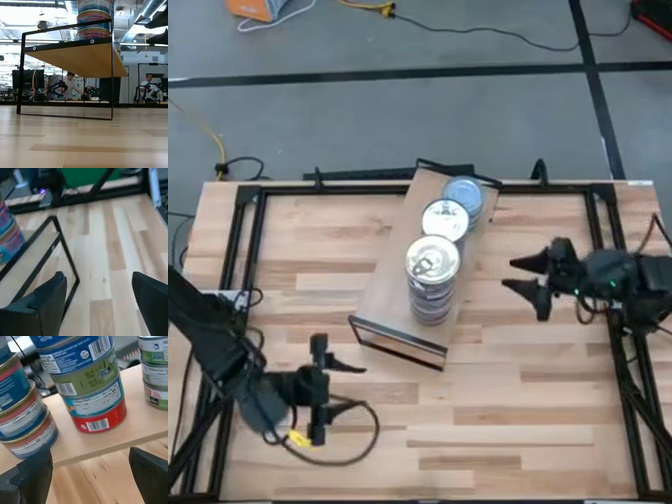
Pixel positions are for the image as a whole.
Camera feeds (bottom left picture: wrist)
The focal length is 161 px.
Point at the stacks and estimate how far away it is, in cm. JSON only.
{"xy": [89, 390], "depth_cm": 18.0}
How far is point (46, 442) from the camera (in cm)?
22.8
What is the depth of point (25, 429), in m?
0.201
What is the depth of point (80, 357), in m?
0.157
